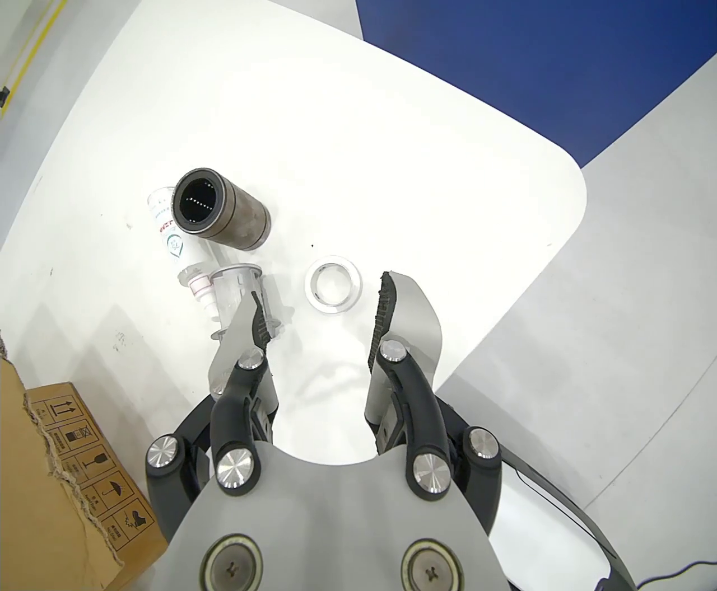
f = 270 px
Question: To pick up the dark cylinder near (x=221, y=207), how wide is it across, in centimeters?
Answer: around 4.8 centimeters

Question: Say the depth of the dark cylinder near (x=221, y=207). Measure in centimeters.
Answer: around 19.2 centimeters

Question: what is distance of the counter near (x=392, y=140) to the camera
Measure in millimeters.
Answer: around 231 millimeters

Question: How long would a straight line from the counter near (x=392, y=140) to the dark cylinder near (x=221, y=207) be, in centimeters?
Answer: around 15.4 centimeters

